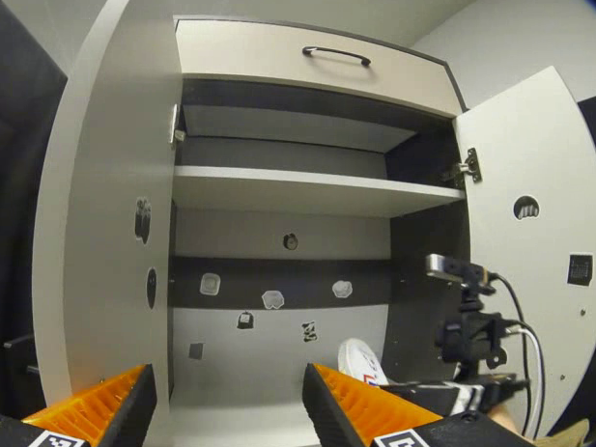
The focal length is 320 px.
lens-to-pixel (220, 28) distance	0.363 m
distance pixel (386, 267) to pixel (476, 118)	0.380 m
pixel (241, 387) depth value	0.516 m
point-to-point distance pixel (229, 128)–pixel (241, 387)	0.569 m
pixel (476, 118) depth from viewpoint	0.405 m
